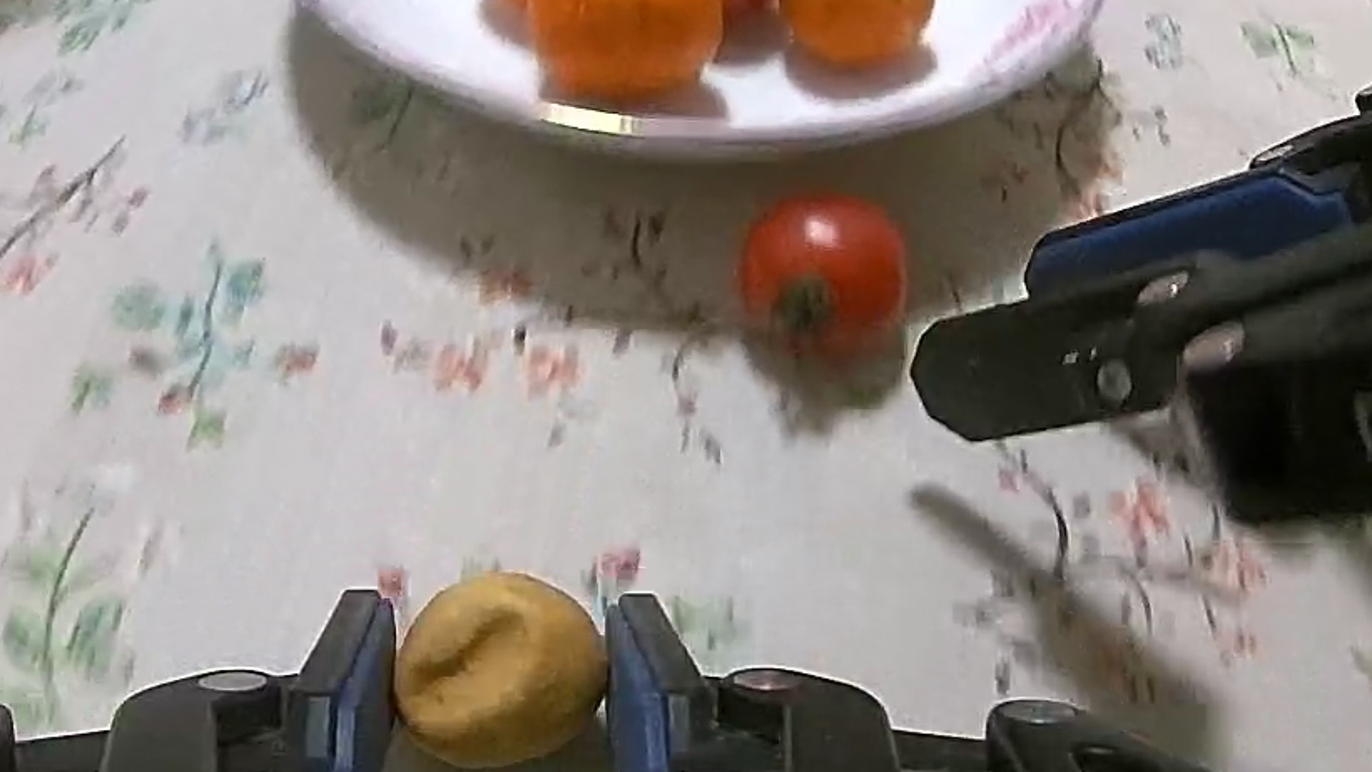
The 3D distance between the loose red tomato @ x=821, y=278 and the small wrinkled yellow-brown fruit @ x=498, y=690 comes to 9.1 cm.
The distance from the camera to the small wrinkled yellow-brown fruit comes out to 14.0 cm.
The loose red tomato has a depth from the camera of 19.7 cm.
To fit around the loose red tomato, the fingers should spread 2.9 cm.
